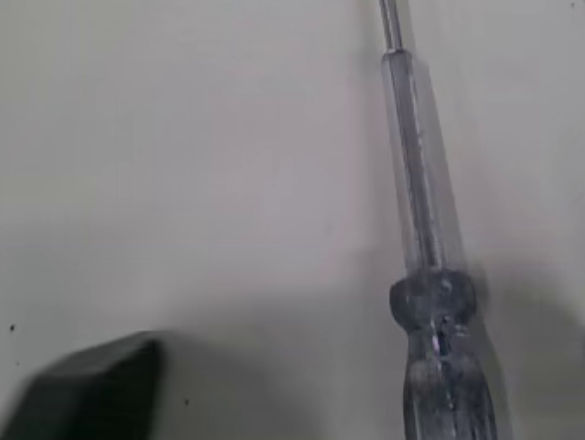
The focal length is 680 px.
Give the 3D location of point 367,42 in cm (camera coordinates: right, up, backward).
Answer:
(1.2, 2.9, -11.4)

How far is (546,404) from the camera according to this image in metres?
0.09

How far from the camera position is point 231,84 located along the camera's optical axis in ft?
0.37

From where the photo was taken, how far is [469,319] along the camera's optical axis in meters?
0.10

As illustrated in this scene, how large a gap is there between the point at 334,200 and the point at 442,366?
0.03 meters

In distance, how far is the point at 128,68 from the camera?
0.11 metres

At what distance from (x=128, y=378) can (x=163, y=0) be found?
2.53 inches

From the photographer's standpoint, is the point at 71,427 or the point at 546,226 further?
the point at 546,226

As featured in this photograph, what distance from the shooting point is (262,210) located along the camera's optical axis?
104 mm

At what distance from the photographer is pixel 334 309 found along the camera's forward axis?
0.10 meters

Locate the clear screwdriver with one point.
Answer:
(431, 314)

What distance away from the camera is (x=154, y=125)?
109 millimetres

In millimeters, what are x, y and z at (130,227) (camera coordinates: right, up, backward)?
(-24, -1, -103)

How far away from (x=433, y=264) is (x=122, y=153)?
1.99 inches

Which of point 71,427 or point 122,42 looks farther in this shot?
point 122,42

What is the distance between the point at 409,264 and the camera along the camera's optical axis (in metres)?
0.10

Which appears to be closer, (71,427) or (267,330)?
(71,427)

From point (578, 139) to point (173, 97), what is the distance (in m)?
0.07
